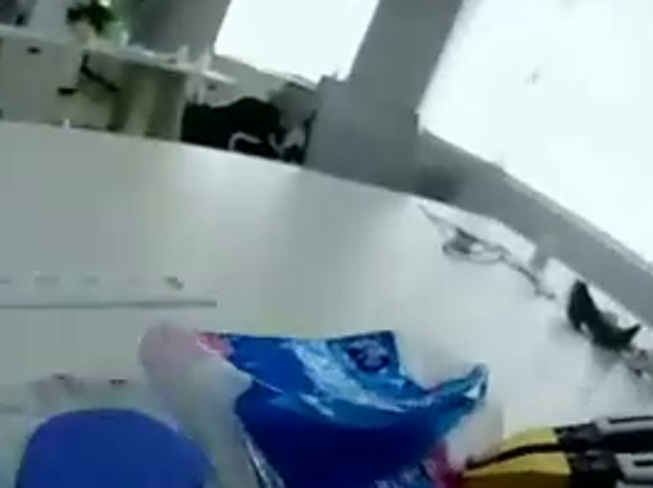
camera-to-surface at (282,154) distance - 254 cm
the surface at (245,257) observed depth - 61 cm
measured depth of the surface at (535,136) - 240 cm
